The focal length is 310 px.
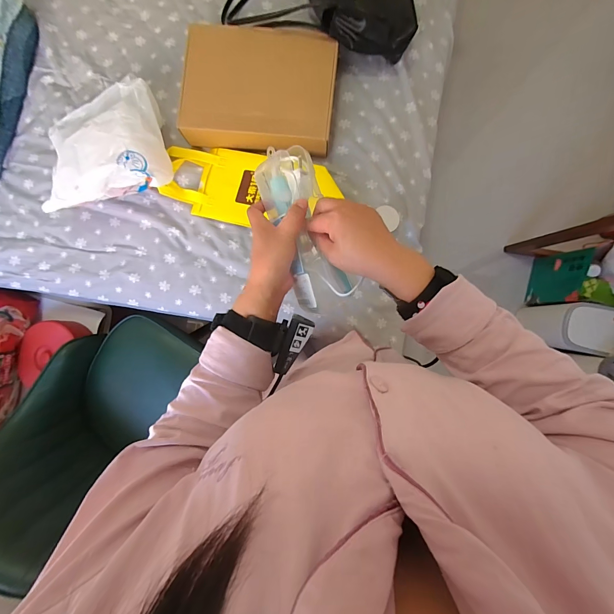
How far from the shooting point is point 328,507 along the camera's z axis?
6.46 inches

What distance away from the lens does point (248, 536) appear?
14.7cm

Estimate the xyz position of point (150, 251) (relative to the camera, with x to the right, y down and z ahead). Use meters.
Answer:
(-0.403, -0.144, 0.808)

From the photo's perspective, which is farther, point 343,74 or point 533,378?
point 343,74

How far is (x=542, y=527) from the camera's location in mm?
151

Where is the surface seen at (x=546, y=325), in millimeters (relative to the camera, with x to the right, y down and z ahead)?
(805, 64, 1054)

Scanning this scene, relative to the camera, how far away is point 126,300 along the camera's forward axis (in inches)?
32.26

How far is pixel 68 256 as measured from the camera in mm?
813

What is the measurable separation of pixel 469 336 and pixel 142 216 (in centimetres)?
82.1

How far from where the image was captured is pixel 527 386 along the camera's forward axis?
26.9 centimetres

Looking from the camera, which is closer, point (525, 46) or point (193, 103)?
point (193, 103)

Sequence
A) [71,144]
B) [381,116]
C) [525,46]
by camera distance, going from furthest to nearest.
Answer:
[525,46], [381,116], [71,144]

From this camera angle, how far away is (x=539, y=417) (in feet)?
0.861

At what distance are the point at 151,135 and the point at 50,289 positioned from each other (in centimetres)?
48.6

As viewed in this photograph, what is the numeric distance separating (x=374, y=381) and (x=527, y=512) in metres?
0.111

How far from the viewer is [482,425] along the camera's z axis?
0.202 m

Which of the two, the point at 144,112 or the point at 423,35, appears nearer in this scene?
the point at 144,112

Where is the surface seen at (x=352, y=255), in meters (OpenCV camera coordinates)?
(0.046, -0.052, 0.316)

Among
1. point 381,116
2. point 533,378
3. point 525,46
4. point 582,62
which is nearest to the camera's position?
point 533,378

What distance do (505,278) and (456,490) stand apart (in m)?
1.389

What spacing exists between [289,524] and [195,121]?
842 millimetres

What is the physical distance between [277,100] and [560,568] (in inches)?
35.28

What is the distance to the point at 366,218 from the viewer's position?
0.320 metres
